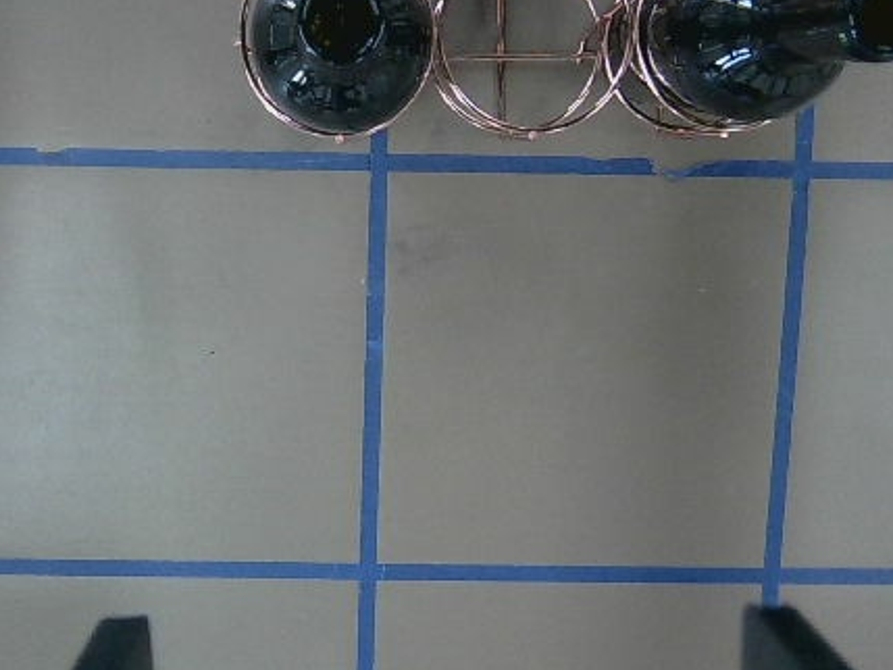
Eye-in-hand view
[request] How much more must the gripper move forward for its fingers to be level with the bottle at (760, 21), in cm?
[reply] roughly 19.8 centimeters
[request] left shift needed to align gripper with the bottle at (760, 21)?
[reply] no
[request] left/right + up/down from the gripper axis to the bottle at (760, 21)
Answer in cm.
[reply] right by 12.8 centimeters, then up by 13.3 centimeters
